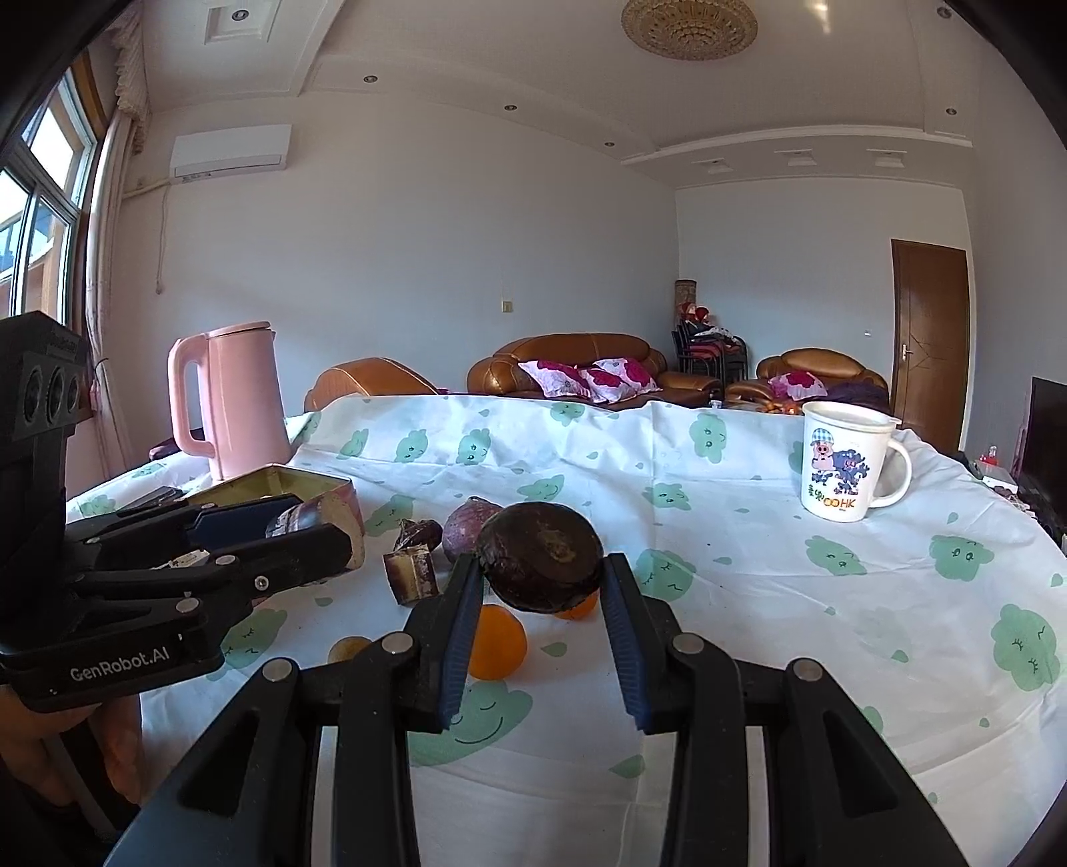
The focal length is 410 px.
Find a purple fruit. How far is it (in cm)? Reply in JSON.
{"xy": [465, 522], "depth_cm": 25.5}
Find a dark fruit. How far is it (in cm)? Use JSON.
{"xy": [539, 552], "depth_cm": 11.3}
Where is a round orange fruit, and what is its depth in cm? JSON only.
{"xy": [498, 651], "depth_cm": 16.7}
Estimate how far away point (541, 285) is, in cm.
321.6
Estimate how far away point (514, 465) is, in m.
0.479
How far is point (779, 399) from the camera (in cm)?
290.3
